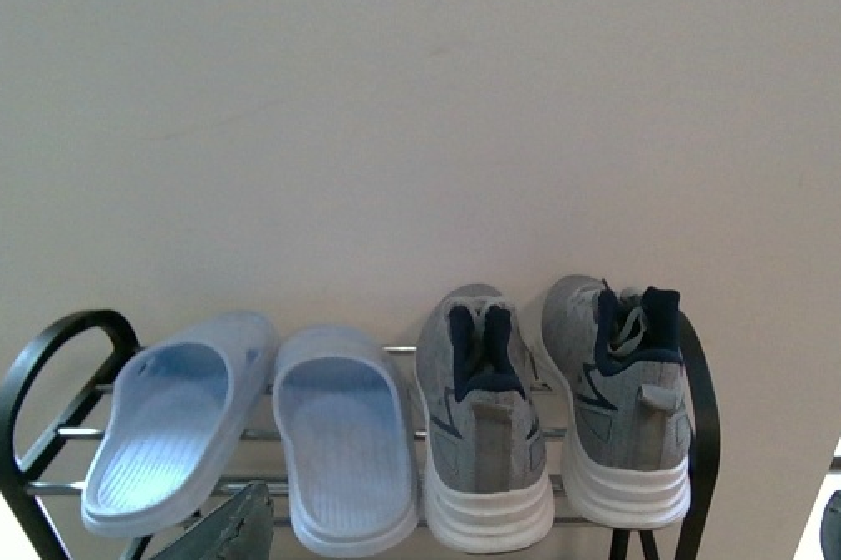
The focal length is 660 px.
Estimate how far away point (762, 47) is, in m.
0.509
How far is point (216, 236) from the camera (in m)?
0.590
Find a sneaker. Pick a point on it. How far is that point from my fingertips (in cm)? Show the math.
Where the fingertips would meet: pixel (546, 507), depth ≈ 10.0 cm
Sneaker: pixel (487, 492), depth ≈ 40.9 cm
Ahead = object depth − fingertip depth = 40.9 − 10.0 = 30.9 cm
Right of the fingertips ≈ -1.2 cm
Down from the fingertips ≈ 6.0 cm
Distance = √(ahead² + right² + down²) = √(30.9² + (-1.2)² + 6.0²) = 31.5 cm
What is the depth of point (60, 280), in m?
0.608
